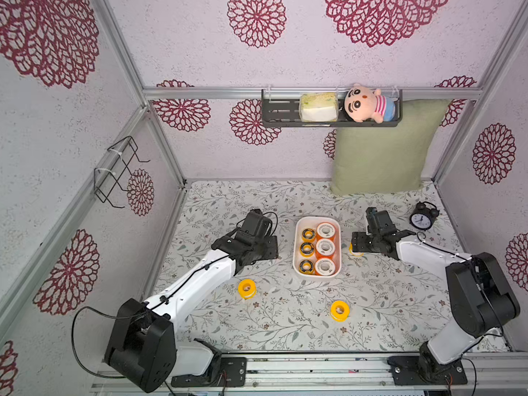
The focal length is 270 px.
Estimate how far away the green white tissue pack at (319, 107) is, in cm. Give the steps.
Opposite edges: (319, 92), (319, 122)
Actual span ~ 10.4 cm
Span in the image = 122 - 92 = 30 px
Distance from the camera = focal length * actual span / span in the image = 270 * 10.4 / 30 = 93.6 cm
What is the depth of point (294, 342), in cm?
81.0
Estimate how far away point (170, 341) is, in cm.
43.0
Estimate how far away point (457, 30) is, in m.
0.831
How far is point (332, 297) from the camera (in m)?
0.896
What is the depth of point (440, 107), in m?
0.968
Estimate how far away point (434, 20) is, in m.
0.810
